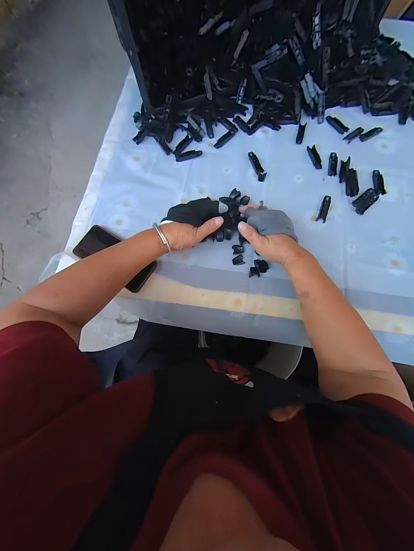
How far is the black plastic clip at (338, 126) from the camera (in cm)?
47.8
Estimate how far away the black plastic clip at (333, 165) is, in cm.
44.4
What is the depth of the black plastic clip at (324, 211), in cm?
42.0
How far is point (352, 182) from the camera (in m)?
0.426
